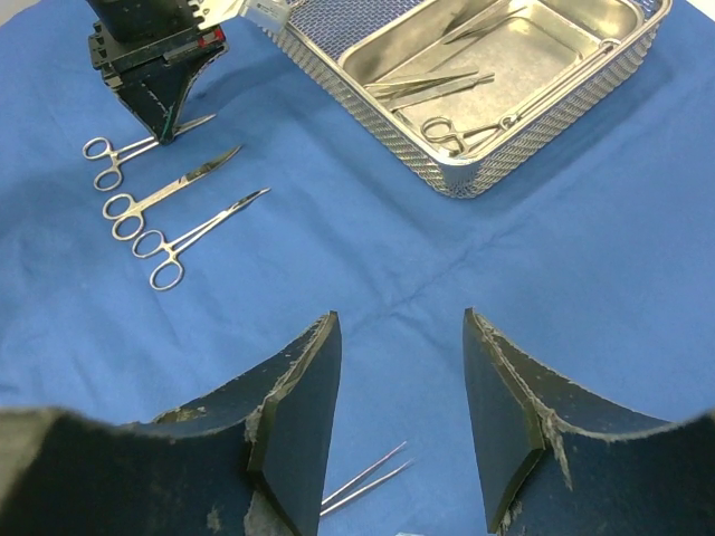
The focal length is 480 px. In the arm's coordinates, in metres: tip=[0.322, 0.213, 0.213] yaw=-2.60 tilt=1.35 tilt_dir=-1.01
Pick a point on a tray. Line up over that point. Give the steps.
Tray: at (560, 50)
Going straight down, the gripper lands at: (422, 425)
Error right in the image: about 0.136 m
Error up in the image: about 0.341 m
Image right, in the arm's axes = (cos(yaw), sin(yaw)) = (cos(-2.60), sin(-2.60)) = (-0.857, -0.516)
Image up, in the arm's axes = (-sin(yaw), cos(yaw)) = (0.516, -0.857)
Move = error right * image right + error up * image up = 0.136 * (-0.857, -0.516) + 0.341 * (0.516, -0.857) = (0.059, -0.362) m
Goal = tip + move = (0.322, 0.213) + (0.059, -0.362) = (0.381, -0.149) m
Distance to move = sqrt(0.059^2 + (-0.362)^2) = 0.367 m
Lined up to begin with (within 0.02 m)? 0.367 >= 0.02, so no
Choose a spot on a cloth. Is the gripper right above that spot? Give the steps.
Cloth: at (666, 256)
Going straight down, the gripper lands at: (422, 425)
Error right in the image: about 0.185 m
Error up in the image: about 0.120 m
Image right, in the arm's axes = (cos(yaw), sin(yaw)) = (cos(-2.60), sin(-2.60)) = (-0.857, -0.516)
Image up, in the arm's axes = (-sin(yaw), cos(yaw)) = (0.516, -0.857)
Move = error right * image right + error up * image up = 0.185 * (-0.857, -0.516) + 0.120 * (0.516, -0.857) = (-0.097, -0.198) m
Goal = tip + move = (0.322, 0.213) + (-0.097, -0.198) = (0.225, 0.015) m
Distance to move = sqrt((-0.097)^2 + (-0.198)^2) = 0.220 m
Lined up (within 0.02 m)? 0.220 >= 0.02, so no
